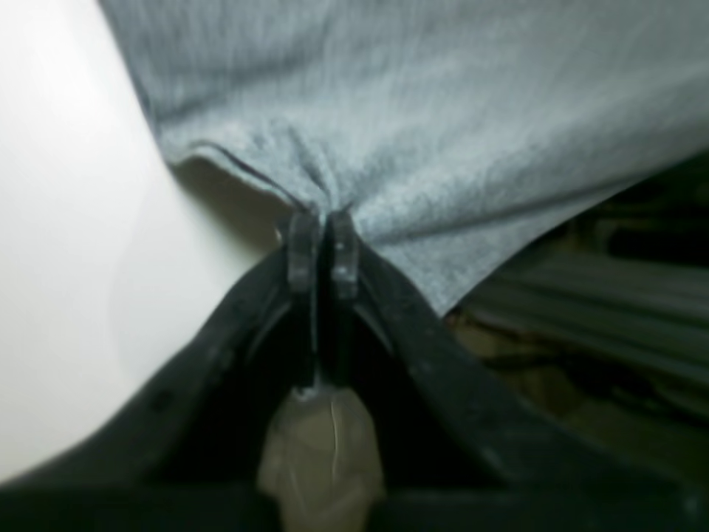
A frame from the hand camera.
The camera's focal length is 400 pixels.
depth of the surface at [97, 188]
A. 16.8 centimeters B. 35.4 centimeters
A
How far away does the surface at [179, 302] sit from the point where this was shot?
A. 30.4 centimeters B. 19.5 centimeters
B
Which one is farther, camera-wise: the surface at [137, 199] or the surface at [680, 328]?
A. the surface at [680, 328] B. the surface at [137, 199]
A
Give the depth of the surface at [29, 48] relative to the camera.
A. 14.7 centimeters B. 8.6 centimeters
A
